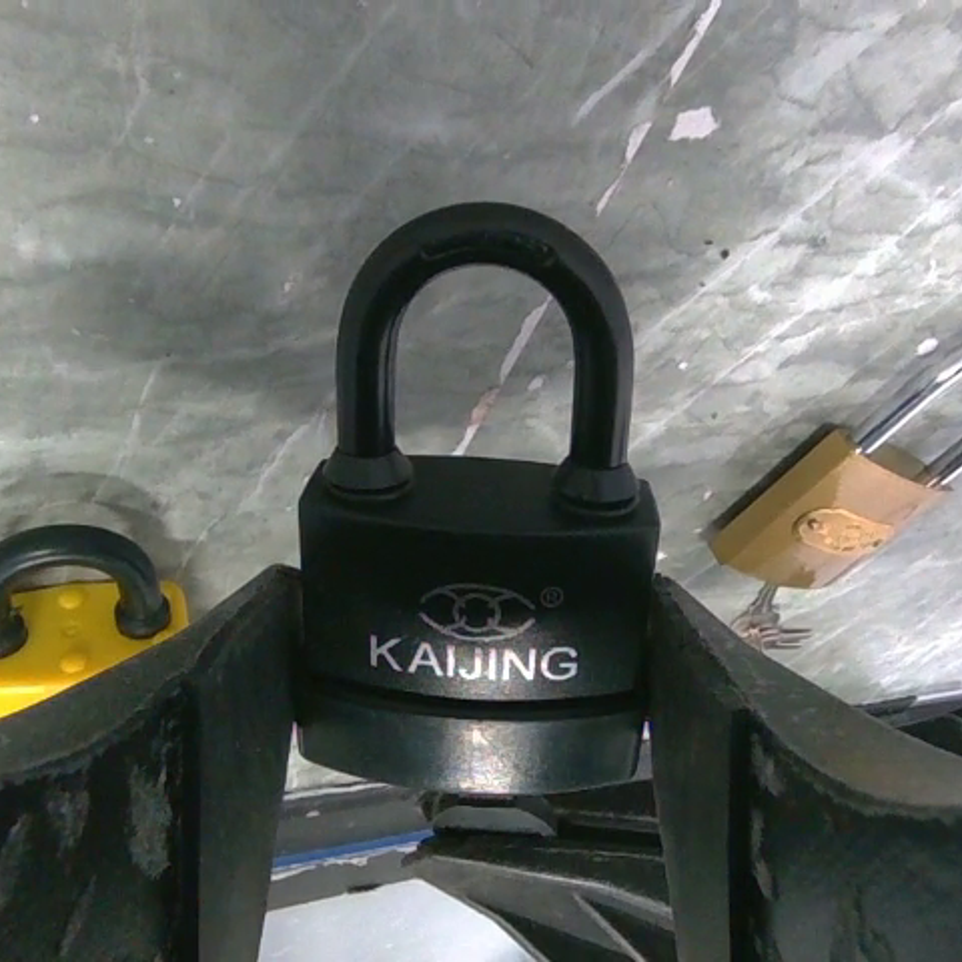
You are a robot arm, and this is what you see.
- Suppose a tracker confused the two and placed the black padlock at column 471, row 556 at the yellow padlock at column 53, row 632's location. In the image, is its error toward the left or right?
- left
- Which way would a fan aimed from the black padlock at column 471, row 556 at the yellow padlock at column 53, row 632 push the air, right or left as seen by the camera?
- left
